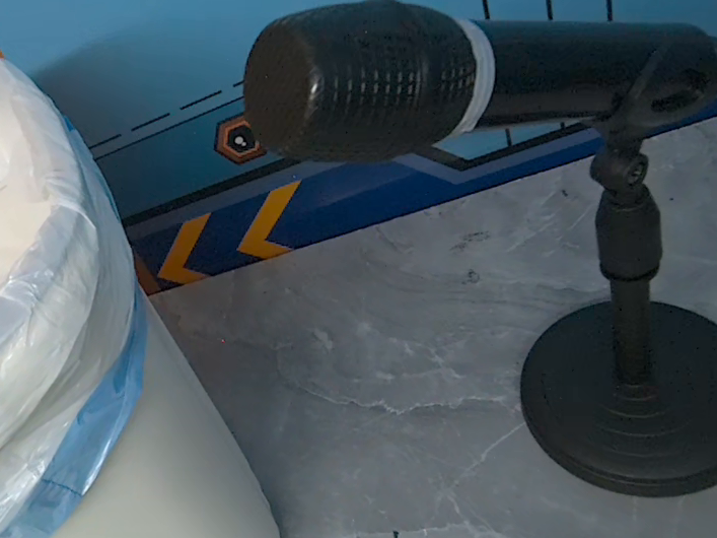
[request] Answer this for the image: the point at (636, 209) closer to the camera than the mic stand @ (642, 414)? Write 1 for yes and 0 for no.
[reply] 1
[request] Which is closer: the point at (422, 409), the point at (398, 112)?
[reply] The point at (398, 112)
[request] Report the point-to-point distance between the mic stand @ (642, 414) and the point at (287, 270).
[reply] ~10.8 inches
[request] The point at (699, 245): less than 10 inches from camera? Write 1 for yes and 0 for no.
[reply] 0
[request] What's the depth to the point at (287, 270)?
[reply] ~23.5 inches
